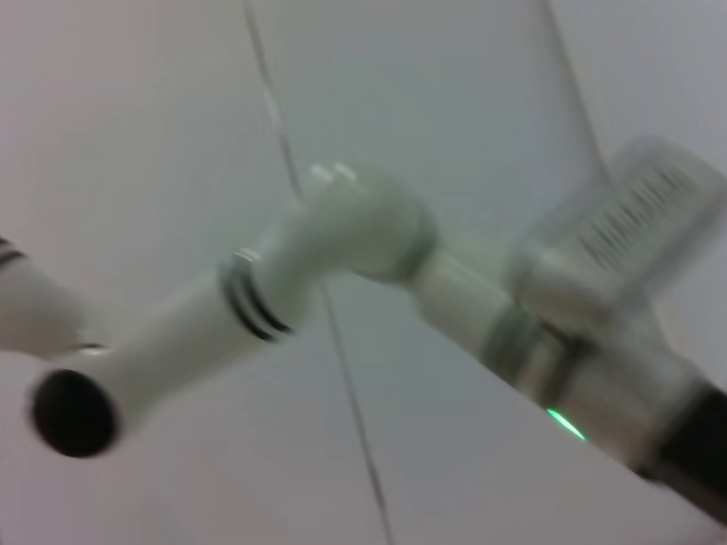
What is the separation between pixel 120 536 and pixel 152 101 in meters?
0.464

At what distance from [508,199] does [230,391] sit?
1.235 ft

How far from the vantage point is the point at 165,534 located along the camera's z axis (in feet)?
2.466

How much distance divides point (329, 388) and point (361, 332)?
0.229 feet

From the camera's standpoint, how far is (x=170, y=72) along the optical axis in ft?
2.699

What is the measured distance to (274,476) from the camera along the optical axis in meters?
0.774

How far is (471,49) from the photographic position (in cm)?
84.6

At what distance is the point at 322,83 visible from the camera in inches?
32.83

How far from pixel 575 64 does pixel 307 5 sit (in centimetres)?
31.9

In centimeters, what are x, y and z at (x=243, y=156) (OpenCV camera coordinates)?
(-13.4, -13.0, 81.5)

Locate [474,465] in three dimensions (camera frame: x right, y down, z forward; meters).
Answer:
(0.121, 0.209, 0.789)

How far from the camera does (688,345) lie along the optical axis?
793 mm

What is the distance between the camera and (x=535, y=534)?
78.4 centimetres

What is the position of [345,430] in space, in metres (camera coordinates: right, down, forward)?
(-0.019, 0.171, 0.787)

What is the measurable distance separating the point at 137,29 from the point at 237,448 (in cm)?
48.0

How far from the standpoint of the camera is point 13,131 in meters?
0.804

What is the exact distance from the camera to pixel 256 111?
0.824 m

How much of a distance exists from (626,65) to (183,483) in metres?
0.646
